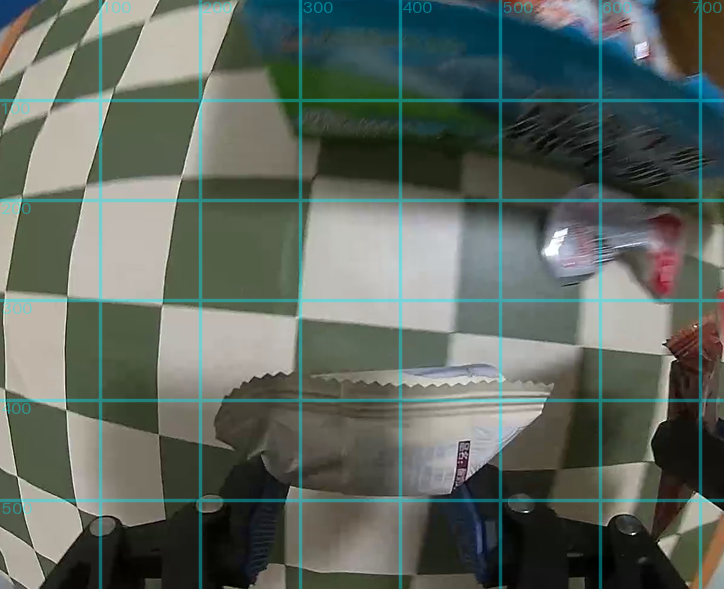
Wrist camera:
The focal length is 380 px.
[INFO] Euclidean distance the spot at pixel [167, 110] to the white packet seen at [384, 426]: 25 cm
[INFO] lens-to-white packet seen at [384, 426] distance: 8 cm
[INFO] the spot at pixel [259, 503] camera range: 8 cm
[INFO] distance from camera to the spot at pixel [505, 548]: 7 cm
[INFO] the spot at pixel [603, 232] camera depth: 19 cm
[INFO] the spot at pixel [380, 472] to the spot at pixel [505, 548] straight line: 3 cm
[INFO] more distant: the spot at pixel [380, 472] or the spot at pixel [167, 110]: The spot at pixel [167, 110]
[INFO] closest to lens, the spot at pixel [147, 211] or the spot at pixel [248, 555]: The spot at pixel [248, 555]
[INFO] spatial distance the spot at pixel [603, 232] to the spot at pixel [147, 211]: 28 cm
